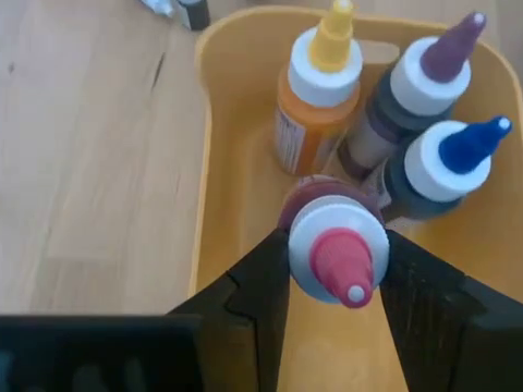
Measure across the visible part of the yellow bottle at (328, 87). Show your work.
Physical size ≈ 3.3 cm
Opposite edges: (279, 82), (358, 91)
Size in the image = √((358 − 279)² + (91 − 82)²) = 80 px
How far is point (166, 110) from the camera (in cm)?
22.4
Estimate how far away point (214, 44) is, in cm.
14.6
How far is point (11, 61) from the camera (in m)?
0.223
